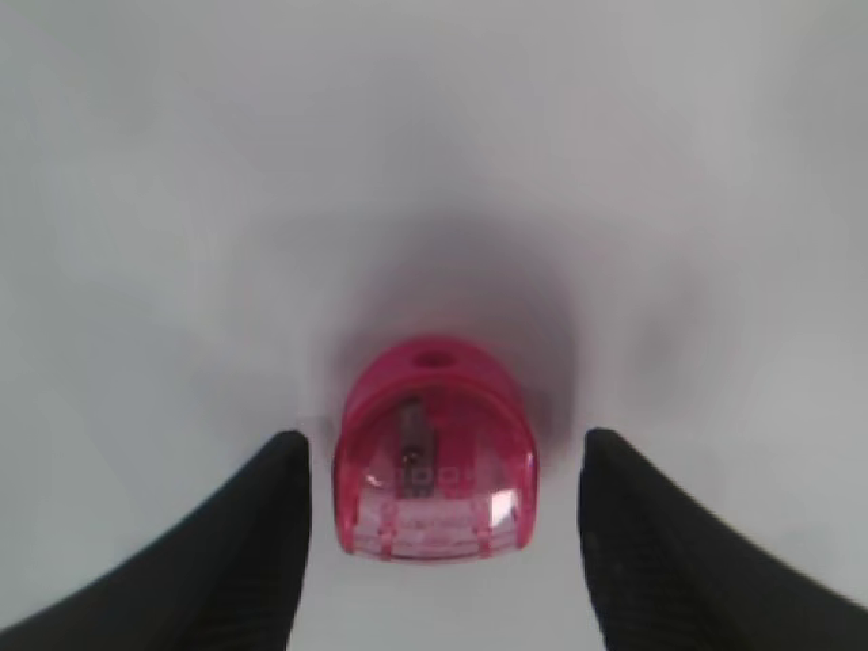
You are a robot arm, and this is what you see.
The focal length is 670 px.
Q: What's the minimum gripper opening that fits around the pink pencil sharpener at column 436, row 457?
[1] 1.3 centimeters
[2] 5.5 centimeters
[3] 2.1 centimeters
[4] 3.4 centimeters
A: 4
